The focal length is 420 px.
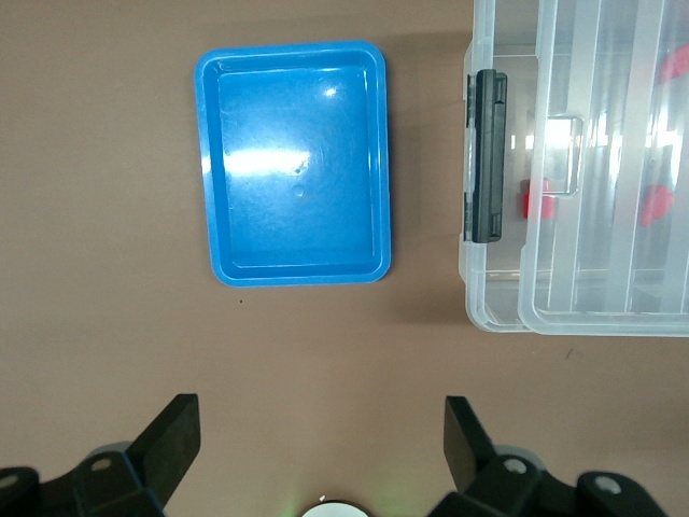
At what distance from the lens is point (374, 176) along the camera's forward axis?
0.601 meters

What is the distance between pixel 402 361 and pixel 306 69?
45.9cm

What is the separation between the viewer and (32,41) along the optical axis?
592mm

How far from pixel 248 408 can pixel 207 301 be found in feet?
0.624

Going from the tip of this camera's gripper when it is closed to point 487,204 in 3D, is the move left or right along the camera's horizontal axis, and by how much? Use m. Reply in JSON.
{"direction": "right", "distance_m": 0.158}

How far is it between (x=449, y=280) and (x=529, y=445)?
1.019ft

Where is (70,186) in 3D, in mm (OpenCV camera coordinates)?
(-420, -115, 626)

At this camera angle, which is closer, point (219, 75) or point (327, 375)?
point (219, 75)

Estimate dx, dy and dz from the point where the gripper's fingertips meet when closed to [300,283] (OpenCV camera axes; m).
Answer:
(-0.059, -0.032, 0.452)

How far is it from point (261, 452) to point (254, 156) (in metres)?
0.481

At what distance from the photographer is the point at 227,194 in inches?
24.44

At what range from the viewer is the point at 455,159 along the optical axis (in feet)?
1.988

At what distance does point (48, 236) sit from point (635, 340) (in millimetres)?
926

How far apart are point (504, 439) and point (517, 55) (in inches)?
23.12

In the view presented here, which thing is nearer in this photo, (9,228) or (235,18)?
(235,18)

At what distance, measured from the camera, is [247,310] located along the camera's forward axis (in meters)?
0.653

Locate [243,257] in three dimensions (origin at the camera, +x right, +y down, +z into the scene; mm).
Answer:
(-159, -8, 638)

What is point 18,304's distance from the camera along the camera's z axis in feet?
2.165

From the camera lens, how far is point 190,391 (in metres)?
0.679

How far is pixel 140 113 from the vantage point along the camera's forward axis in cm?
60.5

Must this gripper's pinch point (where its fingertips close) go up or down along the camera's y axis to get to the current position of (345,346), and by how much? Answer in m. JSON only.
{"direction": "down", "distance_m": 0.069}

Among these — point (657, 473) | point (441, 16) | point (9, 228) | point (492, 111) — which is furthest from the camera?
point (657, 473)

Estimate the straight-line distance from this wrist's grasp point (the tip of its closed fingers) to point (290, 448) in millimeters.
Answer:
588

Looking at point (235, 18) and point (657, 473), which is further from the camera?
point (657, 473)

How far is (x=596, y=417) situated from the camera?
2.194ft

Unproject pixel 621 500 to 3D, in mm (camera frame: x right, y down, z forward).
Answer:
(60, 52, 90)

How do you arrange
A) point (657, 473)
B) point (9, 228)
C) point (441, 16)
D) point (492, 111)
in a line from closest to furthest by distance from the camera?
point (492, 111)
point (441, 16)
point (9, 228)
point (657, 473)
